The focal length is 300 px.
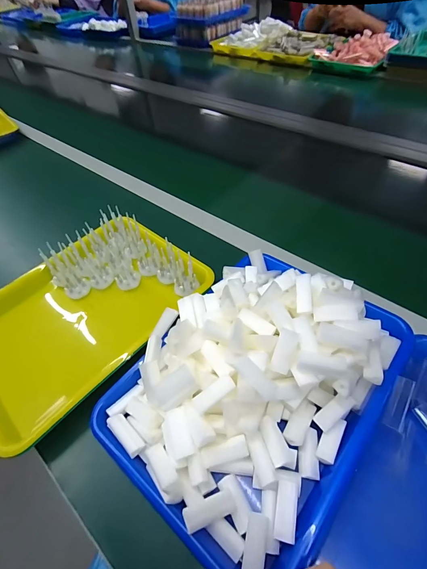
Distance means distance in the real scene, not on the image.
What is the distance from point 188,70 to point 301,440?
5.509ft

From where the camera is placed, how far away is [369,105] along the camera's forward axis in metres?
1.217

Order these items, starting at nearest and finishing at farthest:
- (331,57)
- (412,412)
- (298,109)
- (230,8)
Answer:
(412,412)
(331,57)
(230,8)
(298,109)

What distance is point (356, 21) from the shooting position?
1.146 m

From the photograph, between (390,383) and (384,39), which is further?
(384,39)

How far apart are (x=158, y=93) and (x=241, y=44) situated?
31.25 inches

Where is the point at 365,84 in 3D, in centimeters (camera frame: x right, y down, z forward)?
(53.0, -69.7, 104.9)

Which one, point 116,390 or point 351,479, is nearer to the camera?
point 351,479

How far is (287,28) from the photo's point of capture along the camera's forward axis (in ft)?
3.947

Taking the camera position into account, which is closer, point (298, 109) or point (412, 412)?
point (412, 412)

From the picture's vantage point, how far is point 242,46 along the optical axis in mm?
1220

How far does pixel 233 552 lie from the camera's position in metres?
0.265

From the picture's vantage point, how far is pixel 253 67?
1.178 meters

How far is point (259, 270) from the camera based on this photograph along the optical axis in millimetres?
450

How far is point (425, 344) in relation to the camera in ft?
1.166

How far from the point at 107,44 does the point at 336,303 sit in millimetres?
1887

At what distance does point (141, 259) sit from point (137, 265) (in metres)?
0.012

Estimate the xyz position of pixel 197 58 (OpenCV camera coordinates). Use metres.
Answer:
(-0.069, -1.008, 1.344)

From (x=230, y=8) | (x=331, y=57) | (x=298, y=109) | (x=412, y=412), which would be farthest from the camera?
(x=298, y=109)

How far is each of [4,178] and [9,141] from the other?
103 millimetres

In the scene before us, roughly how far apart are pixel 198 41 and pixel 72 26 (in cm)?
84.2

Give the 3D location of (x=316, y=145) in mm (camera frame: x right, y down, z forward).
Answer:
(274, -371, 805)

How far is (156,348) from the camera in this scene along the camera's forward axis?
1.212 ft
